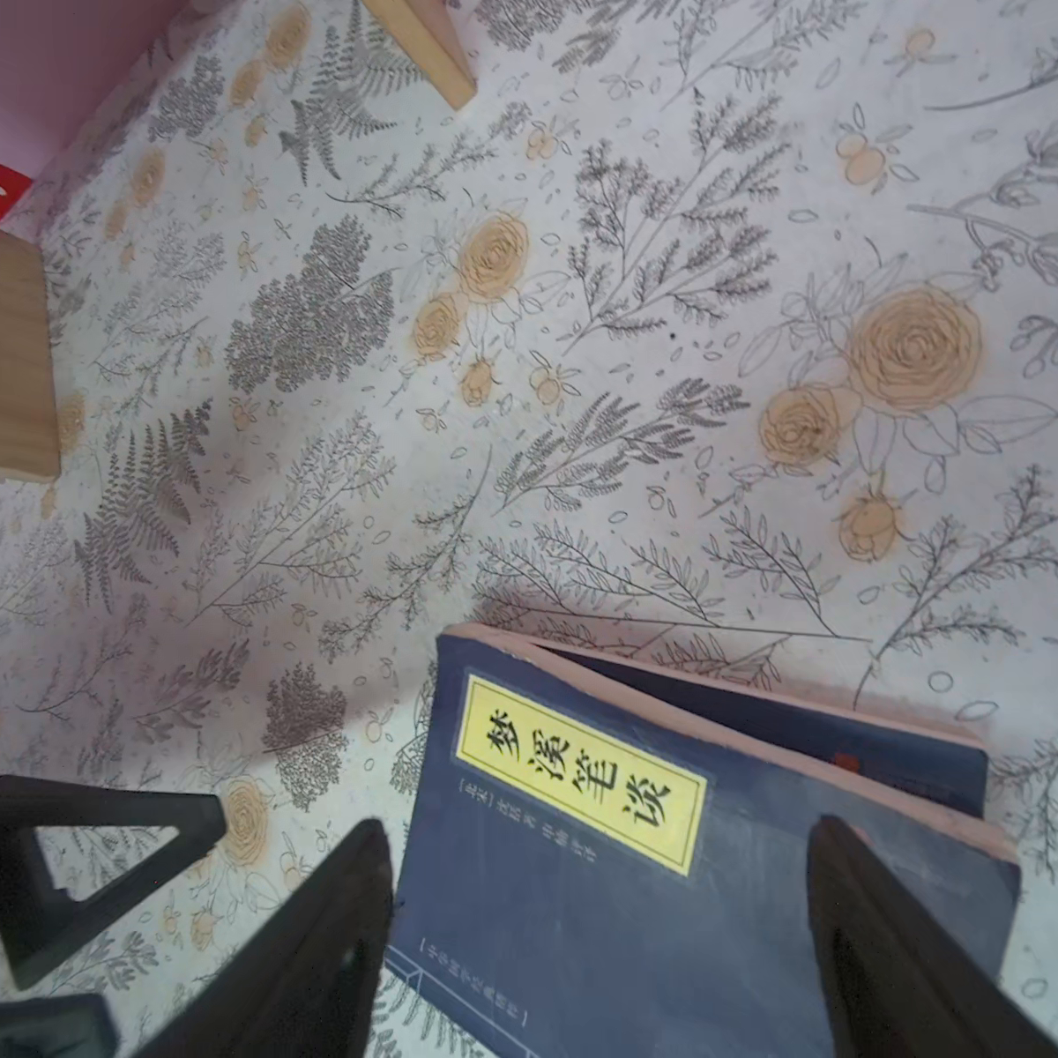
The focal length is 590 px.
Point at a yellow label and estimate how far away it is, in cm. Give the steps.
Position in the image: (623, 791)
Opposite edges: (462, 722), (698, 828)
Apparent size = sqrt((698 - 462)^2 + (828 - 722)^2) = 259 px
True size: about 8.9 cm
Depth = focal length * true size / apparent size = 590 * 8.9 / 259 = 20.3 cm
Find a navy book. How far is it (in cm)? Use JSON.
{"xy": [600, 923], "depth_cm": 19.0}
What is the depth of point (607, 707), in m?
0.19
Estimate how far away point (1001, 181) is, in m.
0.19
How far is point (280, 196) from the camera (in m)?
0.35
